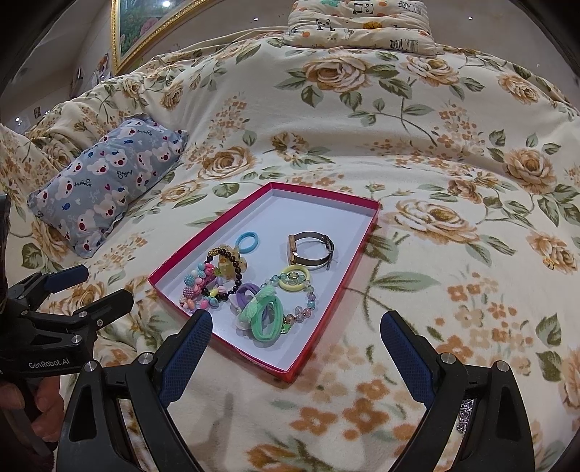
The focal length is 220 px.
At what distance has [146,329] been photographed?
0.23 meters

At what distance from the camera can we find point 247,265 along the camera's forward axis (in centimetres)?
28.7

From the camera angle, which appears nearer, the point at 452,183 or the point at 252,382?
the point at 252,382

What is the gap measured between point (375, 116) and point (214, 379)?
23.32 inches

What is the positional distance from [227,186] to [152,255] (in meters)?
0.26

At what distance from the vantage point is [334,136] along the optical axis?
1.650 feet

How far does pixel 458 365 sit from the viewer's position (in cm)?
5.7

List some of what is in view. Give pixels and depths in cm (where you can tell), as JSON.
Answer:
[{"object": "grey bear-print pillow", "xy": [105, 189]}, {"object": "wristwatch", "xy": [311, 249], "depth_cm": 29.8}, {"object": "black bead bracelet", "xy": [223, 272]}, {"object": "blue hair ring", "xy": [247, 242]}, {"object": "silvery chain", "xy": [465, 415]}, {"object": "clear bead string", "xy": [294, 277]}]

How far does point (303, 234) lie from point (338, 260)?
0.06 metres

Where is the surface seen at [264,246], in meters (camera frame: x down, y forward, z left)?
(-0.004, 0.313, 0.043)

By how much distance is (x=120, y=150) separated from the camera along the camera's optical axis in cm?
48.7

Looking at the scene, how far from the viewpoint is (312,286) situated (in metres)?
0.25

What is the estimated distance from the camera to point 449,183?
372 mm

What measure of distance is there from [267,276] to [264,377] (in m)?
0.13

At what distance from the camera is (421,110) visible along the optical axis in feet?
1.33

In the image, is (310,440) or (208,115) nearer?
(310,440)

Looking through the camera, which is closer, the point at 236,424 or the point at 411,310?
the point at 236,424

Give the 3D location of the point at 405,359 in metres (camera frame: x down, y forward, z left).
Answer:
(0.046, 0.076, -0.046)
